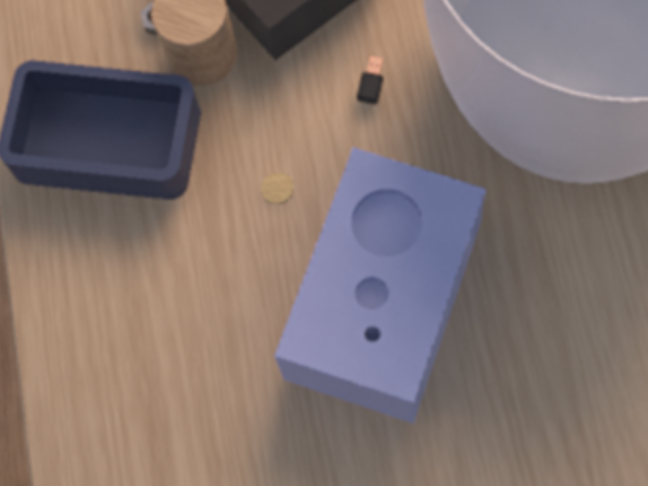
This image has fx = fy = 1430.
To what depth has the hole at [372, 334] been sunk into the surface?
0.015 m
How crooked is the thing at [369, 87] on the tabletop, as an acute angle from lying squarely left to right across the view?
77 deg
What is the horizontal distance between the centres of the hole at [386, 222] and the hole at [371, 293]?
0.043 m
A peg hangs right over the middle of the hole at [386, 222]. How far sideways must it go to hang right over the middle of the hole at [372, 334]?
0.066 m
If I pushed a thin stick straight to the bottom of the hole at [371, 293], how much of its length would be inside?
0.007 m
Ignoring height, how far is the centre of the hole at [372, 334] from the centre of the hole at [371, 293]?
0.024 m
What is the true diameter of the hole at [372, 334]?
0.009 m
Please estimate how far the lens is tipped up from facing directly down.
17 deg
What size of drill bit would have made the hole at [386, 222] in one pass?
0.041 m
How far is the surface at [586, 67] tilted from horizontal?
0 deg
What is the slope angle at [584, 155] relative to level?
85 deg
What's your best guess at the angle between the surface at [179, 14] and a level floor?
0 deg
